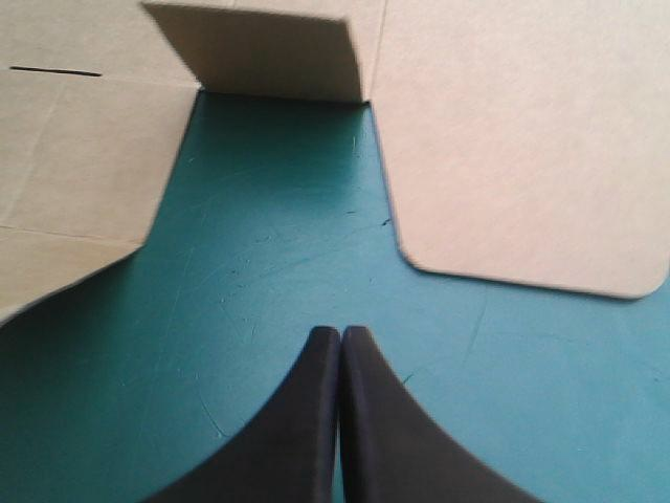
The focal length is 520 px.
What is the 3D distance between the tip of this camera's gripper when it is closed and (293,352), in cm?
11.5

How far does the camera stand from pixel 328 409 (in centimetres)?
8.4

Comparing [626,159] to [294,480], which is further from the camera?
[626,159]

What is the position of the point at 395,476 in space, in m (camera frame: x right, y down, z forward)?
(0.008, 0.031, 0.064)

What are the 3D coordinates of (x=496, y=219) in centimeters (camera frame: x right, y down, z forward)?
(8.2, -0.4, 26.1)

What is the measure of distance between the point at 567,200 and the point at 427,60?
11.5cm

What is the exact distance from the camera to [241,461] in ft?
0.221

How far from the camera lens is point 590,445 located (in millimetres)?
214

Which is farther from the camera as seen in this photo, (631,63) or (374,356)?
(631,63)

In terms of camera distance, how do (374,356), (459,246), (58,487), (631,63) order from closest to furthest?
1. (374,356)
2. (58,487)
3. (459,246)
4. (631,63)

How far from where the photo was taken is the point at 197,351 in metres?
0.234

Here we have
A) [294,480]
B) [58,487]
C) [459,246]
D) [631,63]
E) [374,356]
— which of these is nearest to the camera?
[294,480]

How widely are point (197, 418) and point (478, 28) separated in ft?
0.879

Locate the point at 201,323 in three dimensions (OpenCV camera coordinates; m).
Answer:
(-0.061, 0.045, 0.240)

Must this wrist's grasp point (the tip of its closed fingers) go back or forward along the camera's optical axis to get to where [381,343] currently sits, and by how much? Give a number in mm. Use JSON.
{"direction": "forward", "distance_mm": 112}

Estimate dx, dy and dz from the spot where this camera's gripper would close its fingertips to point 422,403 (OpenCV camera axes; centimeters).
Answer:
(3.7, 4.4, 10.0)

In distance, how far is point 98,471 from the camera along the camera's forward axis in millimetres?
213

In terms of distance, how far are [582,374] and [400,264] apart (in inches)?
3.62

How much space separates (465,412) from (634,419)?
7.0cm

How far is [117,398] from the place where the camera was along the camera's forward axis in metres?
0.226

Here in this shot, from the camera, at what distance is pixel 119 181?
0.899ft

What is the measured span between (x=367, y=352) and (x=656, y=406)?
7.19 inches

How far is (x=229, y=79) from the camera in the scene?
280 millimetres

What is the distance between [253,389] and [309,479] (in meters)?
0.171

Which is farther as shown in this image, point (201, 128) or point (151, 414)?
point (201, 128)

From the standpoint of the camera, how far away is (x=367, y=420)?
80mm

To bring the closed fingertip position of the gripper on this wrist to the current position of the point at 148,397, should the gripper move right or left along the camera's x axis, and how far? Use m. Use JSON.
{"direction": "left", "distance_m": 0.082}
